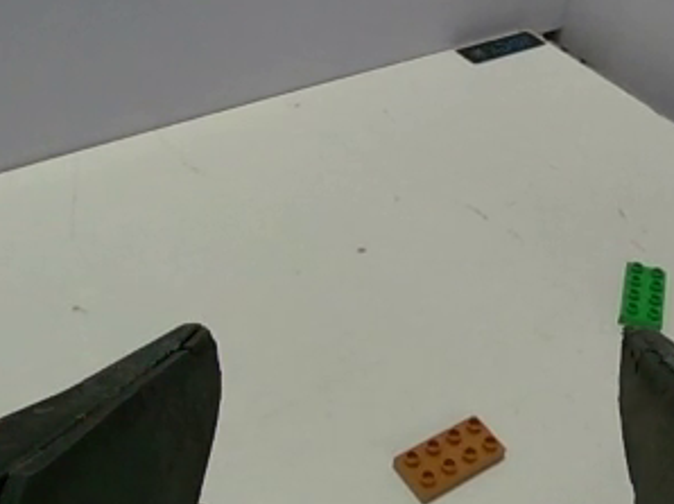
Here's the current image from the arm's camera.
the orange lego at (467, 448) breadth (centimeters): 3.3
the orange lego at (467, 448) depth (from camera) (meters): 0.545
